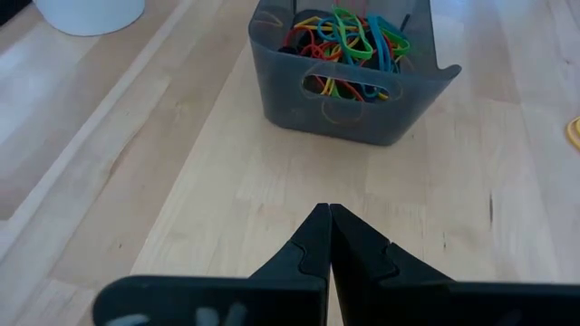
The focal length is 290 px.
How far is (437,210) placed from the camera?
21.9 centimetres

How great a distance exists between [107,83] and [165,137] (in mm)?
86

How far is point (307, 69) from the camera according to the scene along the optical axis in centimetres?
18.3

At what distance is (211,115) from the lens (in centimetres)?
25.2

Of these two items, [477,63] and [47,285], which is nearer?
[47,285]

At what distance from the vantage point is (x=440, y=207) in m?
0.221

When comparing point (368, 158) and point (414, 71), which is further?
point (414, 71)

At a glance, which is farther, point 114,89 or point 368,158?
point 114,89

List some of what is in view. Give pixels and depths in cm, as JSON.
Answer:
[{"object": "bin", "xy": [349, 86], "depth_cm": 20.1}]

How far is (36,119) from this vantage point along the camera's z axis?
23.8 centimetres

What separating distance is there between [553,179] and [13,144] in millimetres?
433

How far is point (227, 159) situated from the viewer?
0.230 meters

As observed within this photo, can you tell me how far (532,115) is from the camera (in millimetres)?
278

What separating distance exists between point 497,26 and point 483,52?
6.1 cm

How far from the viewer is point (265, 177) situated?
8.83 inches

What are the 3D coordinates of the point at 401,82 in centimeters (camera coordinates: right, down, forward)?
(6.6, -5.1, 17.9)

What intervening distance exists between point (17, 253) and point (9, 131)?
107mm

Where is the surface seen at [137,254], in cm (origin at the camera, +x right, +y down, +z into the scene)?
(-10.1, 5.7, 18.9)
